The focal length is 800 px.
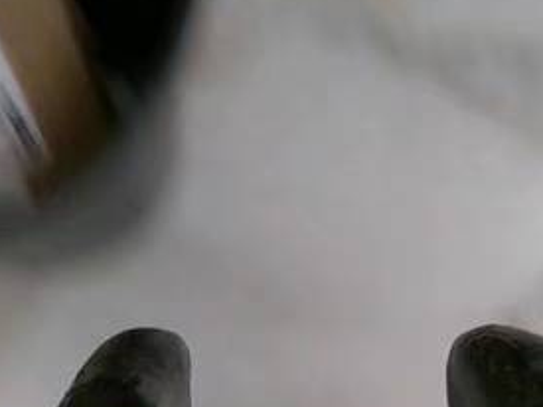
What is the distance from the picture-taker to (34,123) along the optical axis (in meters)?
0.575

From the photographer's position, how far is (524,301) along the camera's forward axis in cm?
73.6

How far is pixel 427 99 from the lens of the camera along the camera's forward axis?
30.23 inches

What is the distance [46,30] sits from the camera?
1.880ft

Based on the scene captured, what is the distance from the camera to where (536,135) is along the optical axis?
76.9cm

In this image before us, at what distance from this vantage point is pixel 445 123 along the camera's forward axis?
2.508ft

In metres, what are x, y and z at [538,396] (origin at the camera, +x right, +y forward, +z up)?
(0.025, 0.078, -0.019)

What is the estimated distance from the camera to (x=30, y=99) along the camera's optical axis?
571 mm

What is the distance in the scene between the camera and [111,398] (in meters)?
0.070

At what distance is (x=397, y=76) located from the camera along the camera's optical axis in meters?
0.770
